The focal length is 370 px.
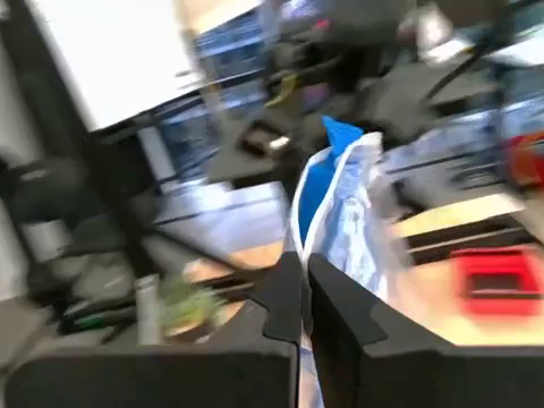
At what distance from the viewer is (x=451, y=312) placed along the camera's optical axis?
600 millimetres

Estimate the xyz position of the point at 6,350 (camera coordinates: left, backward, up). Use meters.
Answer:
(1.534, -2.077, -0.846)

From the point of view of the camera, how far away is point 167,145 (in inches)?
132.73

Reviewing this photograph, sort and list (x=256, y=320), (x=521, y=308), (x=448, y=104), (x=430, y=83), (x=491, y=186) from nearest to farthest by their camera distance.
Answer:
(x=256, y=320) < (x=521, y=308) < (x=448, y=104) < (x=430, y=83) < (x=491, y=186)

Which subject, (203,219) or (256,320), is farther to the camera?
(203,219)

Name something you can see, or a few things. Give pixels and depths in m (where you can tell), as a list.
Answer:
- small red tray [499,279]: 0.611 m
- blue bandage [322,180]
- clear bag [311,252]

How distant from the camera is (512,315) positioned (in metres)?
0.56

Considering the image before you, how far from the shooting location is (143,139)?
10.494 ft

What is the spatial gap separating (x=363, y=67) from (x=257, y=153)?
4.81 inches

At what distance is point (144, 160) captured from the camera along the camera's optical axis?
3211 mm

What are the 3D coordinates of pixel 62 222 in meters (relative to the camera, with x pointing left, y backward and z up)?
(1.056, -1.833, -0.094)

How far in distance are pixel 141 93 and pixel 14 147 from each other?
40.17 inches

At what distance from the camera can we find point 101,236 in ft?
5.60

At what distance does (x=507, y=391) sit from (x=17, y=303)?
3.19m

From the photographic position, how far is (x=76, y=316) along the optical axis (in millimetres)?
825

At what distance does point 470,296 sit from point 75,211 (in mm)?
1856

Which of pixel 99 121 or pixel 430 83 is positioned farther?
pixel 99 121

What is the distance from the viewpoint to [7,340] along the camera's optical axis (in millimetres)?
2169
